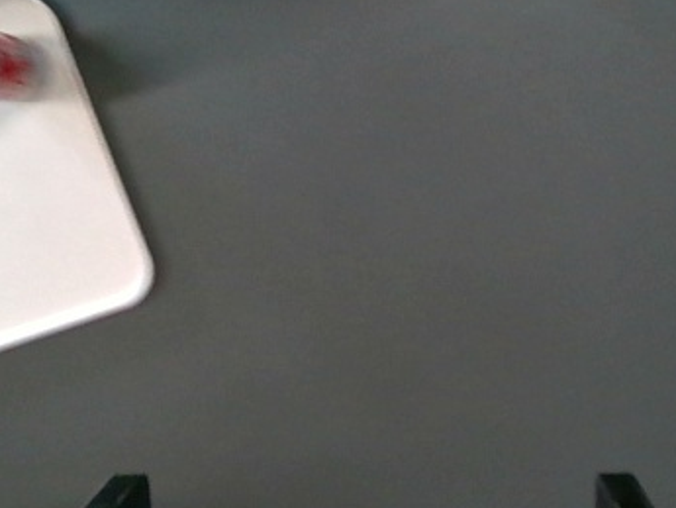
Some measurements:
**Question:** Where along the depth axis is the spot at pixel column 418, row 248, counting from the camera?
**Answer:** ~62.9 cm

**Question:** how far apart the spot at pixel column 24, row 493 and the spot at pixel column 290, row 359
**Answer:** ~25.8 cm

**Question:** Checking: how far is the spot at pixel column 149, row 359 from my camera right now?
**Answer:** ~65.5 cm

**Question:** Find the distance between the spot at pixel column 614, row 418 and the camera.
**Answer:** ~64.6 cm

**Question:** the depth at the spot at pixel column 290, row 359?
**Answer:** ~65.0 cm

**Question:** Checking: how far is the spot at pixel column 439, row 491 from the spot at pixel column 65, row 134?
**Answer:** ~43.4 cm

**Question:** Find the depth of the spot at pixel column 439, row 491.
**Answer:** ~66.3 cm

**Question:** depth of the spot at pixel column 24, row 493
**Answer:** ~68.0 cm

